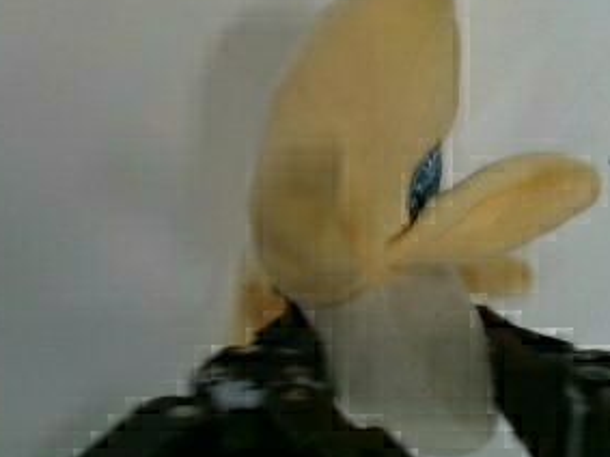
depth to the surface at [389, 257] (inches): 6.8
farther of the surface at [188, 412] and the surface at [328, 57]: surface at [328, 57]
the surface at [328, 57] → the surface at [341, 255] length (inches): 2.0
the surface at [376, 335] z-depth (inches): 6.2
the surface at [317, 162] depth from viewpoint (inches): 6.8
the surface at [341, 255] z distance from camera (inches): 6.7
